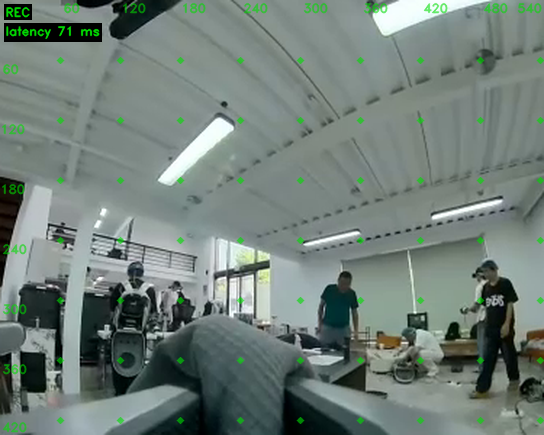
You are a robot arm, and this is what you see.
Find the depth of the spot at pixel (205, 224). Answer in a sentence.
The camera is separated from the spot at pixel (205, 224) by 4.10 m.
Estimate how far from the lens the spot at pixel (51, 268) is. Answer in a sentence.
The spot at pixel (51, 268) has a depth from the camera of 2.76 m.
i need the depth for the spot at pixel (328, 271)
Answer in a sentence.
The spot at pixel (328, 271) appears at a camera distance of 5.55 m.
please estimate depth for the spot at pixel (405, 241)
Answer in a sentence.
From where the picture was taken, the spot at pixel (405, 241) is about 4.73 m away.
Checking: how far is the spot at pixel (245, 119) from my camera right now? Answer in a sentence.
The depth of the spot at pixel (245, 119) is 2.20 m.
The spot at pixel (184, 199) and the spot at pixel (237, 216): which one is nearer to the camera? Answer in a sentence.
Comparing the spot at pixel (184, 199) with the spot at pixel (237, 216), the nearer to the camera is the spot at pixel (184, 199).
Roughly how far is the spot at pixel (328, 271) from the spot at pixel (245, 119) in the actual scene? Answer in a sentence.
The distance from the spot at pixel (328, 271) to the spot at pixel (245, 119) is 4.47 m.
